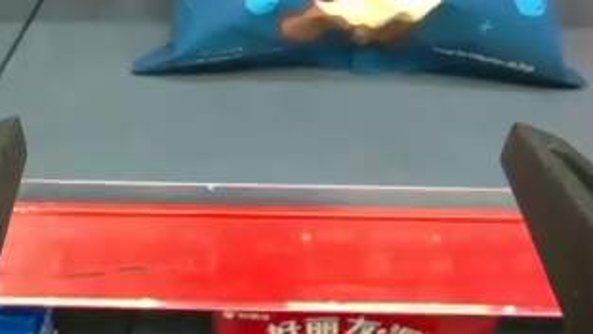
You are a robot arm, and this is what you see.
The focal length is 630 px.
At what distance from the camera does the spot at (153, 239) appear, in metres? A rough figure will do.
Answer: Looks like 0.23 metres.
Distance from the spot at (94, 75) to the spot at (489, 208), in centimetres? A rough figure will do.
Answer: Roughly 19 centimetres.
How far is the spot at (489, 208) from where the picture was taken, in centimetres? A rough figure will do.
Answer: 25 centimetres, roughly.
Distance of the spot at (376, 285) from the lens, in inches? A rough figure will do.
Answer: 10 inches.
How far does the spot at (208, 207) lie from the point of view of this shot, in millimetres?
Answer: I'd say 237 millimetres.
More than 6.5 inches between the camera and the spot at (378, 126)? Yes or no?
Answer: yes
